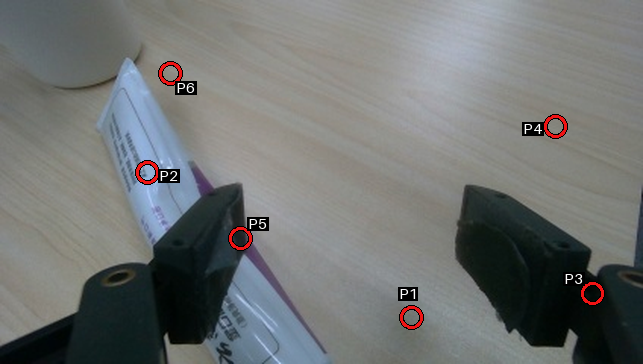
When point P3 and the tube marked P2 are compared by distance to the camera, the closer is point P3.
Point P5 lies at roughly 3.7 inches from the camera.
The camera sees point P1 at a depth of 5.3 inches.
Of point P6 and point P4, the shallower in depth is point P4.
